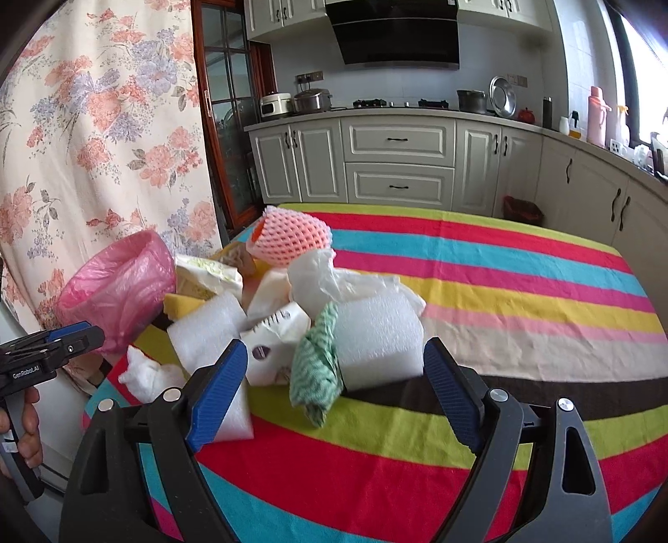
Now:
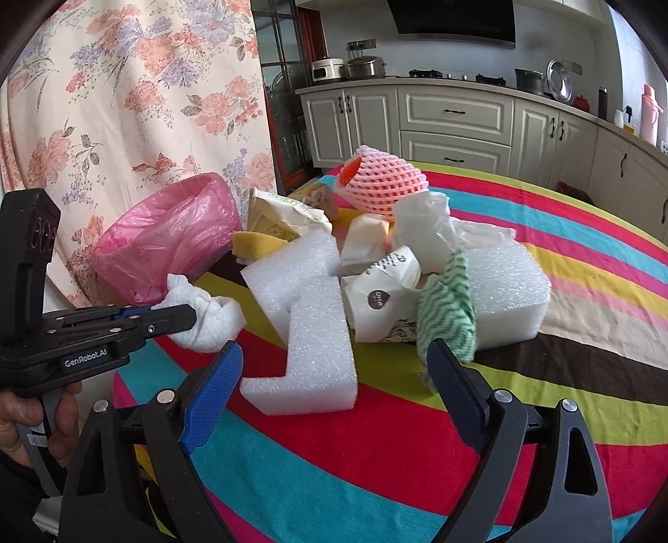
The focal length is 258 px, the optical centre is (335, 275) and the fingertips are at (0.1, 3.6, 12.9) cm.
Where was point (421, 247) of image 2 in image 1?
[309, 302]
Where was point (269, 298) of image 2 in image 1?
[185, 352]
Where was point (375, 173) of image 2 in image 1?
[278, 233]
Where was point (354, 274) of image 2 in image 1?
[249, 329]
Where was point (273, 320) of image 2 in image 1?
[188, 370]
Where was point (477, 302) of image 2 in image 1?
[340, 353]
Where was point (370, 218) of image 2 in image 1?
[278, 273]
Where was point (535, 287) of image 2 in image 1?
[404, 334]
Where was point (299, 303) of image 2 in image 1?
[202, 357]
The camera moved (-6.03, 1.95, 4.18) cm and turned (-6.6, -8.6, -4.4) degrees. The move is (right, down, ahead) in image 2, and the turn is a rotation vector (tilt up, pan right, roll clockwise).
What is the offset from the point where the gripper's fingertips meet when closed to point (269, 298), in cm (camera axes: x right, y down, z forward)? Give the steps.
Match in image 1: (185, 352)
Lens distortion: too large to triangulate
Estimated depth ≈ 17.9 cm
Right of the camera = (x − centre x) × depth ÷ focal length = (269 − 335) × 17.9 ÷ 258 = -4.6 cm
Down from the camera = (y − centre y) × depth ÷ focal length = (298 − 275) × 17.9 ÷ 258 = 1.6 cm
Offset = (right, down, depth) − fingertips = (-4.6, 1.6, 17.9) − (0.1, 3.6, 12.9) = (-4.7, -2.0, 5.0) cm
Is that point where the fingertips would close? no
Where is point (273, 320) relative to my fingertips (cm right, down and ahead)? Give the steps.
Match in image 1: (188, 370)
Lens distortion: too large to triangulate
Estimated depth ≈ 17.4 cm
Right of the camera = (x − centre x) × depth ÷ focal length = (273 − 335) × 17.4 ÷ 258 = -4.2 cm
Down from the camera = (y − centre y) × depth ÷ focal length = (320 − 275) × 17.4 ÷ 258 = 3.0 cm
Offset = (right, down, depth) − fingertips = (-4.2, 3.0, 17.4) − (0.1, 3.6, 12.9) = (-4.3, -0.6, 4.5) cm
Is that point where the fingertips would close? no
